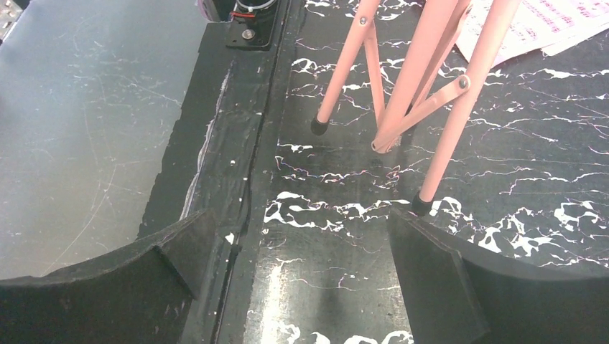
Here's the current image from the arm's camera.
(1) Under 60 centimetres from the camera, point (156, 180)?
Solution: yes
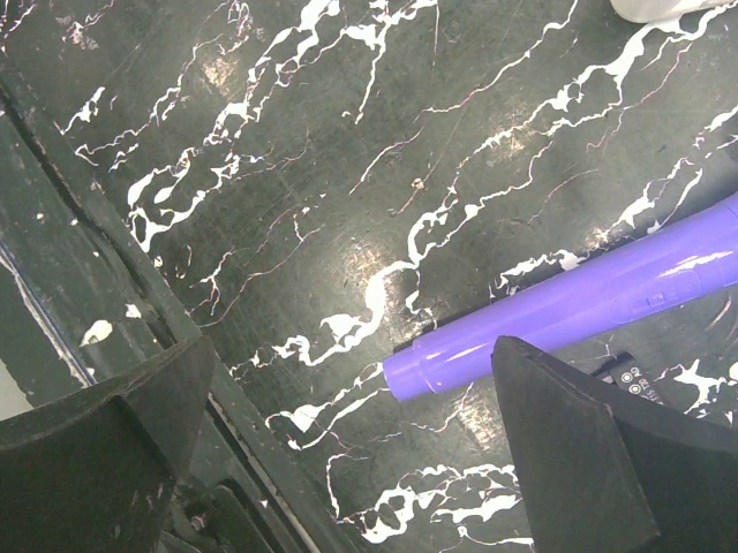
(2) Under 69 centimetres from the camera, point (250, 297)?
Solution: yes
